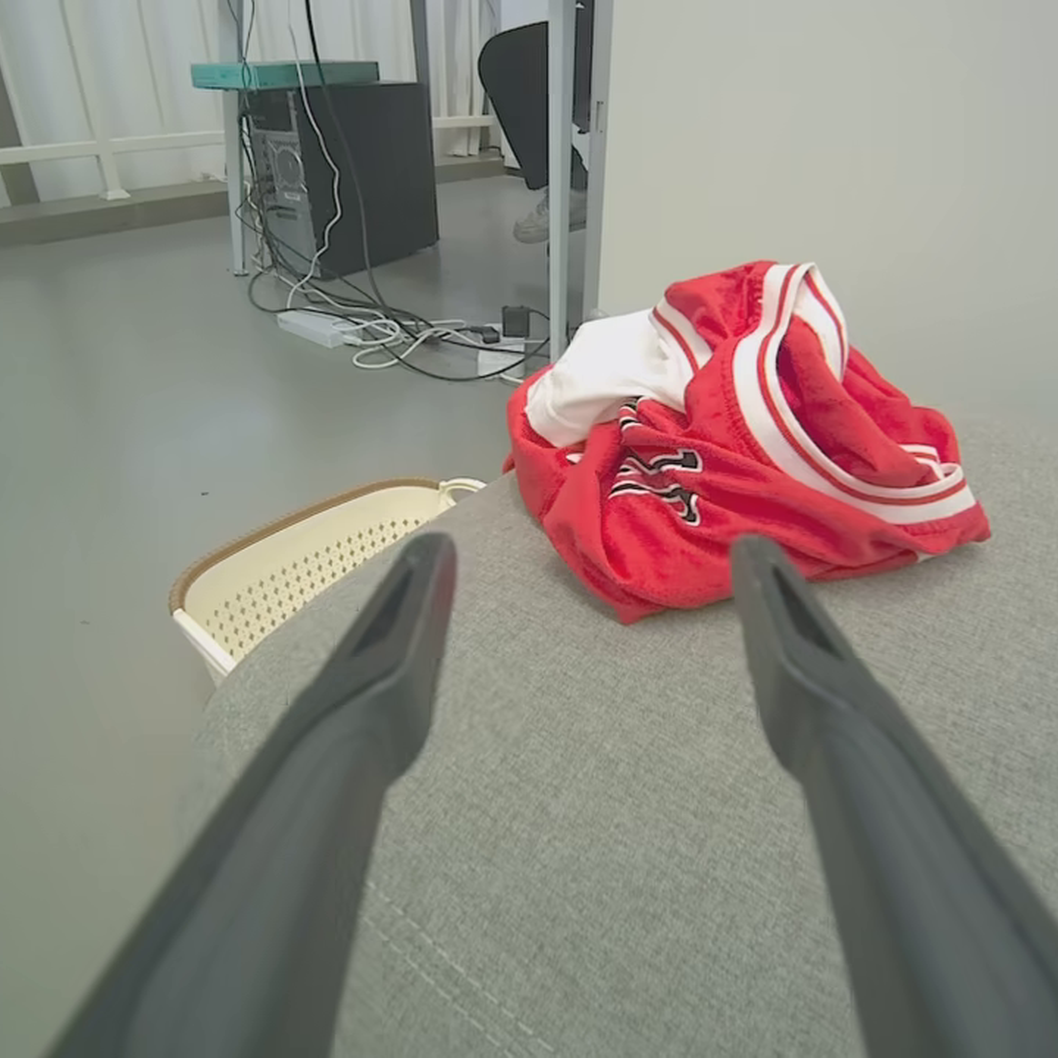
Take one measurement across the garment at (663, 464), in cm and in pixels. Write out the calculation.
Actual size ≈ 18.9 cm
Edges: (529, 508), (897, 390)
Size in the image = √((897 - 529)² + (508 - 390)²) = 386 px
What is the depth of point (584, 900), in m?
0.20
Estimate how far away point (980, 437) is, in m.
0.39
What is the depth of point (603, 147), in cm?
95.1
